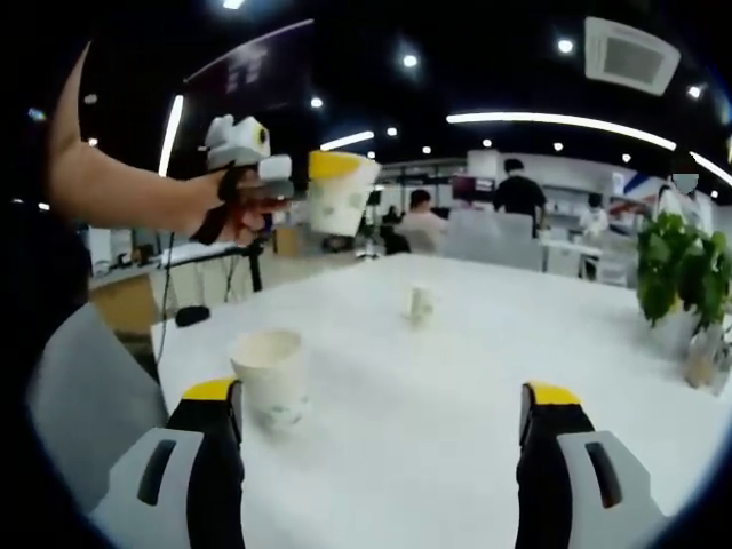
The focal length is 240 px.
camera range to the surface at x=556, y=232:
149.5 in
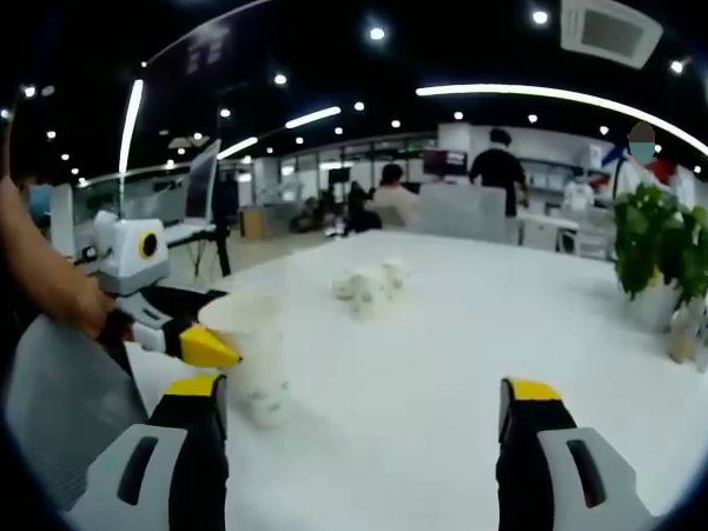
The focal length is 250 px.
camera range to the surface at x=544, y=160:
135.8 in
